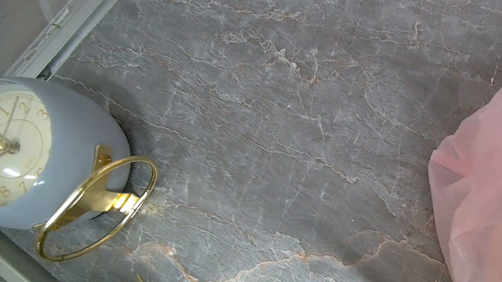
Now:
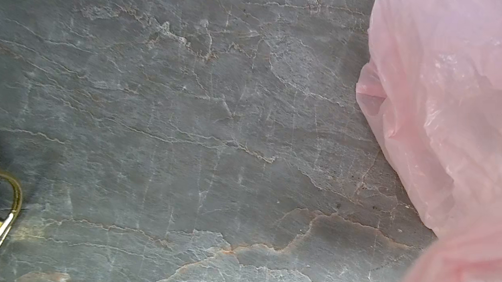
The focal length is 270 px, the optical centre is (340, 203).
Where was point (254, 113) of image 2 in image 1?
[344, 135]
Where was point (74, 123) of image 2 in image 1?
[200, 126]
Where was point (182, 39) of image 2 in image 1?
[293, 65]
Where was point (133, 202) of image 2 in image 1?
[233, 199]
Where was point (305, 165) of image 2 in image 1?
[382, 189]
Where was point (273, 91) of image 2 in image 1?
[364, 117]
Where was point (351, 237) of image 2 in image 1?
[417, 267]
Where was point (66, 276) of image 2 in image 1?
[174, 251]
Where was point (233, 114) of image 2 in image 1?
[325, 134]
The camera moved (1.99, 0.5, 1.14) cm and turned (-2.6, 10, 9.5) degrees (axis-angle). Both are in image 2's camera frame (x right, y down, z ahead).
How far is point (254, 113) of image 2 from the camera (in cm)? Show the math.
In image 1: (344, 135)
Lens distortion: small, but non-square pixels can throw off triangulation
Depth by eye ≈ 19.6 cm
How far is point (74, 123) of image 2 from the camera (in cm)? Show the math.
In image 1: (200, 126)
Lens distortion: small, but non-square pixels can throw off triangulation
Depth by eye ≈ 17.4 cm
